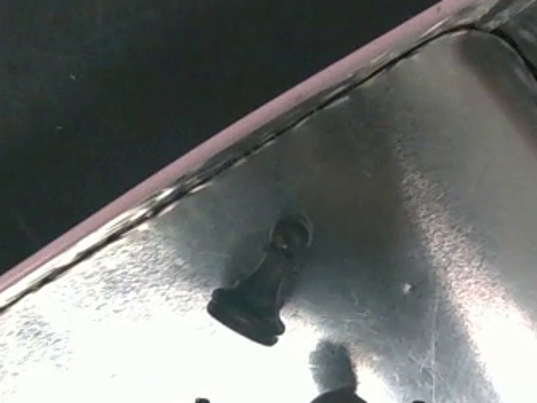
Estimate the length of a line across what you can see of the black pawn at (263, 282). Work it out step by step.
True size ~ 2.3 cm
Edges: (239, 331), (294, 221)
Size in the image = sqrt((294 - 239)**2 + (331 - 221)**2) = 123 px
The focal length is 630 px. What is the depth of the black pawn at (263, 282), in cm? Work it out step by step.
Distance from the camera = focal length * true size / size in the image = 630 * 2.3 / 123 = 11.8 cm
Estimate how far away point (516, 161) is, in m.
0.121
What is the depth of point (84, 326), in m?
0.134
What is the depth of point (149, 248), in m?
0.130
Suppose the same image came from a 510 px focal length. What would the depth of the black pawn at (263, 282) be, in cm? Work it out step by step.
Distance from the camera = focal length * true size / size in the image = 510 * 2.3 / 123 = 9.5 cm
